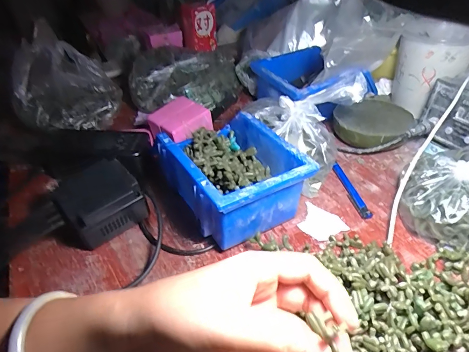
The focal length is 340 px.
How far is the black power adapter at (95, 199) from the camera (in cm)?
38.8
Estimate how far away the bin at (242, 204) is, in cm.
39.7
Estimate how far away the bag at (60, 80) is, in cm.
54.1
